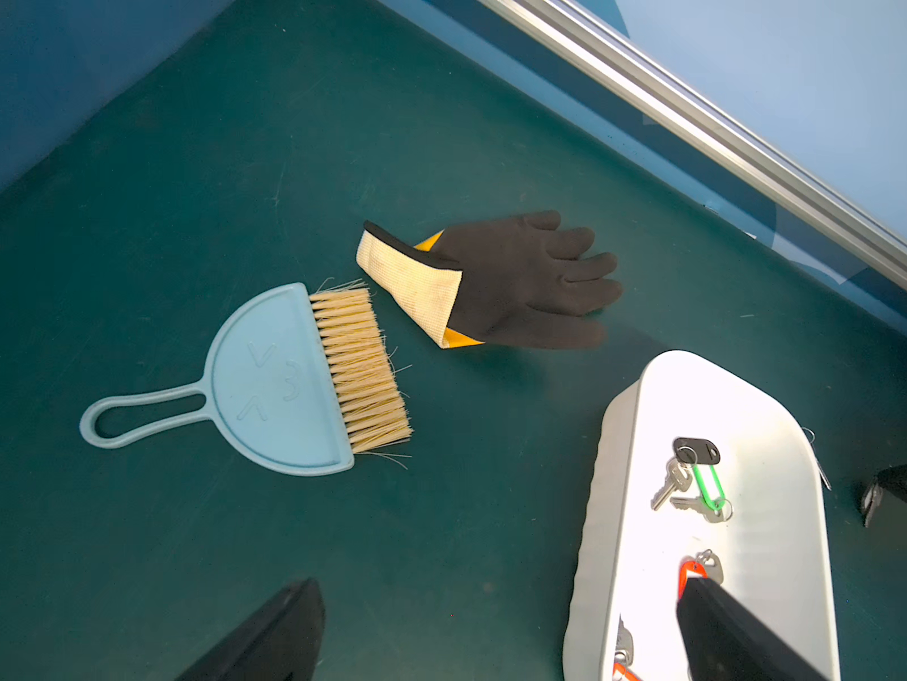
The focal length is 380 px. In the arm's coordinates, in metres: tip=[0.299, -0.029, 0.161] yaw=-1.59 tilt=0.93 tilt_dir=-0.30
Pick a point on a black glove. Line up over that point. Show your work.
Black glove: pixel (498, 282)
Going straight down, the gripper lands at: (412, 557)
Error right in the picture ≈ 0.045 m
Error up in the picture ≈ 0.175 m
Picture right, in the arm's axes = (cos(yaw), sin(yaw)) = (cos(-1.59), sin(-1.59)) = (-0.019, -1.000)
Picture up, in the arm's axes = (-sin(yaw), cos(yaw)) = (1.000, -0.019)
Move = error right · picture right + error up · picture up = 0.045 · (-0.019, -1.000) + 0.175 · (1.000, -0.019) = (0.174, -0.048) m
New position = tip + move = (0.299, -0.029) + (0.174, -0.048) = (0.473, -0.077) m
Distance to move = √(0.174² + (-0.048)²) = 0.180 m
Lined up already (within 0.02 m)? 0.180 ≥ 0.02, so no
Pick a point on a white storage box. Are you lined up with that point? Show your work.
White storage box: pixel (687, 400)
Going straight down, the gripper lands at: (412, 557)
Error right in the picture ≈ 0.199 m
Error up in the picture ≈ 0.101 m
Picture right, in the arm's axes = (cos(yaw), sin(yaw)) = (cos(-1.59), sin(-1.59)) = (-0.019, -1.000)
Picture up, in the arm's axes = (-sin(yaw), cos(yaw)) = (1.000, -0.019)
Move = error right · picture right + error up · picture up = 0.199 · (-0.019, -1.000) + 0.101 · (1.000, -0.019) = (0.097, -0.201) m
New position = tip + move = (0.299, -0.029) + (0.097, -0.201) = (0.396, -0.230) m
Distance to move = √(0.097² + (-0.201)²) = 0.223 m
Lined up (within 0.02 m)? 0.223 ≥ 0.02, so no
